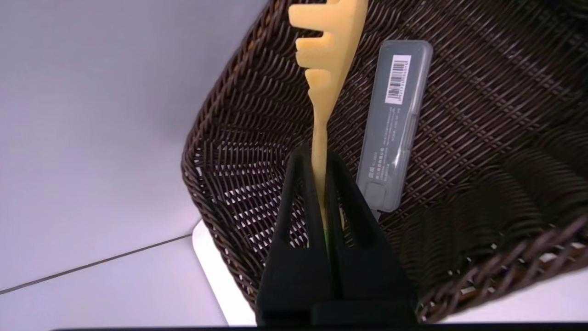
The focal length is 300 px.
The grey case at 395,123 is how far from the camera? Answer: It's 0.218 m away.
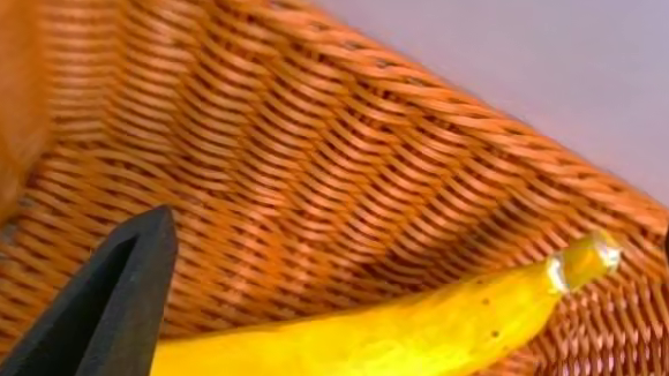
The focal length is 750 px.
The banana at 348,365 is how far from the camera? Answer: It's 0.245 m away.
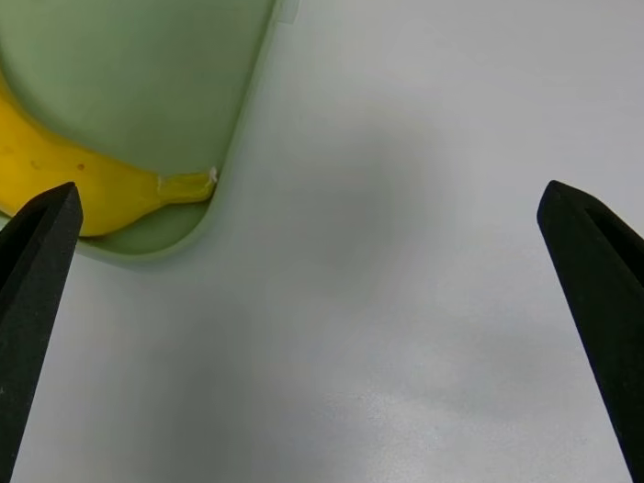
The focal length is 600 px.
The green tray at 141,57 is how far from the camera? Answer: It's 0.230 m away.
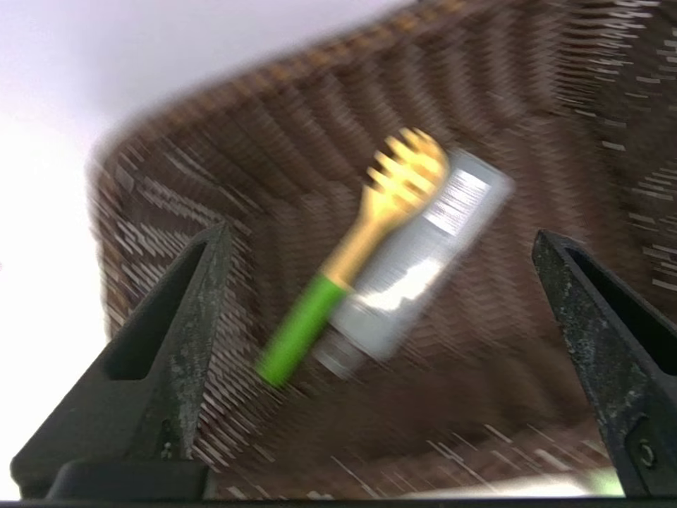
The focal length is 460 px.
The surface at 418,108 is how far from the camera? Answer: It's 0.245 m away.
